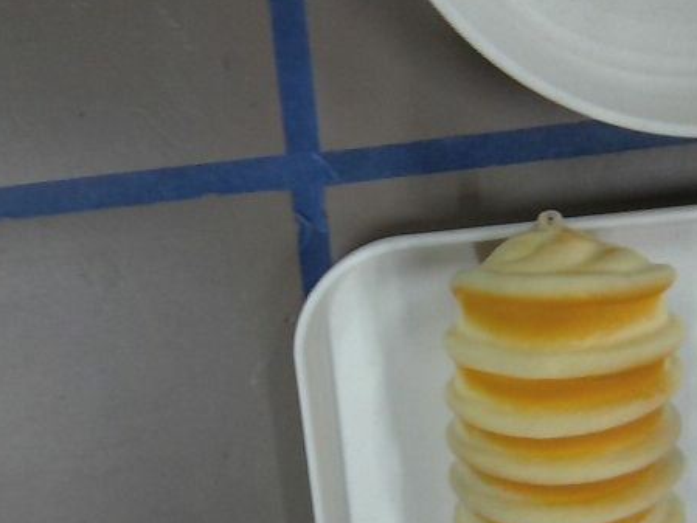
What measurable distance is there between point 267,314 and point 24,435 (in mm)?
90

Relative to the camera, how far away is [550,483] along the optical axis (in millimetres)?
191

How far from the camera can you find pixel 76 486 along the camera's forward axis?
23.7cm

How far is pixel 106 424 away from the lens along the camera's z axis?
0.231 metres

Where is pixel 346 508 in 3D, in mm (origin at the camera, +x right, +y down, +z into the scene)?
(-1, 84, 242)

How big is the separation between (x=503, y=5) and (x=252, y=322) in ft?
0.377

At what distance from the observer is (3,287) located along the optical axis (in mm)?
217

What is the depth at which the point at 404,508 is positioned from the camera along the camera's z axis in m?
0.242

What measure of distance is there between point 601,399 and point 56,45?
17.2 cm

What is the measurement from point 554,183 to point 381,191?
0.051 m

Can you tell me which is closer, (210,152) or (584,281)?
(584,281)

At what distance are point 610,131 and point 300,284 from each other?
101 millimetres

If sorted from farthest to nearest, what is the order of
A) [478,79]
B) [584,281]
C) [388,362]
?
1. [388,362]
2. [478,79]
3. [584,281]

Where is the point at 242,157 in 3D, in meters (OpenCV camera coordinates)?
(-0.030, -0.030, 0.209)

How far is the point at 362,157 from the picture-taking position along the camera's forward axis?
0.211 metres

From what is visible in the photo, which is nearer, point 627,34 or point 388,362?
point 627,34

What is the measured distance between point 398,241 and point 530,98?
0.180ft

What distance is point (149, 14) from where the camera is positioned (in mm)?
197

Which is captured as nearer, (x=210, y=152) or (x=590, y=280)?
(x=590, y=280)

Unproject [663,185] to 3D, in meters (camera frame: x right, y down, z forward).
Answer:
(0.094, -0.023, 0.217)

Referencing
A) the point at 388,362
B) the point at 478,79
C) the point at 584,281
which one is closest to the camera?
the point at 584,281

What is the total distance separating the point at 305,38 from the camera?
0.659 feet

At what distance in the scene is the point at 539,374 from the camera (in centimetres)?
18.2
